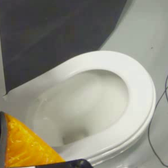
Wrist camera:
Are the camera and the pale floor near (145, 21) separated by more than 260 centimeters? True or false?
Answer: false
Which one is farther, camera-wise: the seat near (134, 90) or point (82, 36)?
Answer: The more distant is point (82, 36).
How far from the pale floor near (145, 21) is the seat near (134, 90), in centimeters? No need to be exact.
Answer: About 86 centimeters apart.
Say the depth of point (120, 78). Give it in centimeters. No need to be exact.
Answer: I'd say 44 centimeters.
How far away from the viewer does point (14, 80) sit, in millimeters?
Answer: 798 millimeters, roughly.
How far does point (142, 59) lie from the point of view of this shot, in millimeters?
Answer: That's 900 millimeters.
